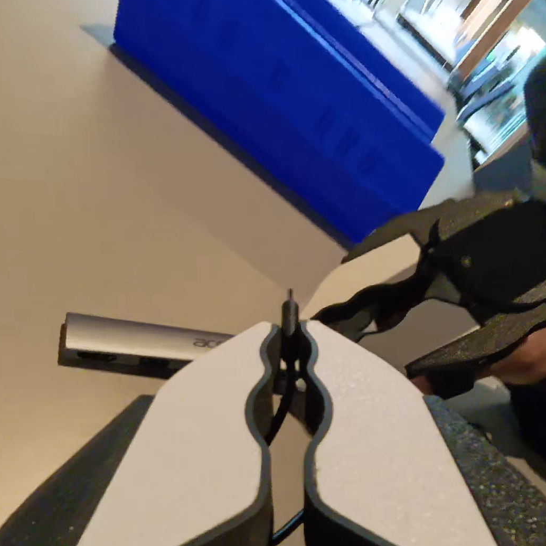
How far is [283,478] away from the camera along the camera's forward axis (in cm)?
18.3

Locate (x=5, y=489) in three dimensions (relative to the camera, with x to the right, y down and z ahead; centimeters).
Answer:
(-8.5, 7.0, 12.7)

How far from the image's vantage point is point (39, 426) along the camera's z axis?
0.147 metres

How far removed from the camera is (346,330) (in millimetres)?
259

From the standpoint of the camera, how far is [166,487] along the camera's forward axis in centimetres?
6.9

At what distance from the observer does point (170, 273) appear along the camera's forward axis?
24.2 centimetres

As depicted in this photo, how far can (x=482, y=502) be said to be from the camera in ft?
0.212

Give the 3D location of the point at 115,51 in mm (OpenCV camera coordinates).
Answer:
(-124, -167, 393)

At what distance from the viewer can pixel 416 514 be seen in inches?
2.46

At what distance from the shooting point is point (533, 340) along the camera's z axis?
233 mm

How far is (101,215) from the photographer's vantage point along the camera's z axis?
0.802ft
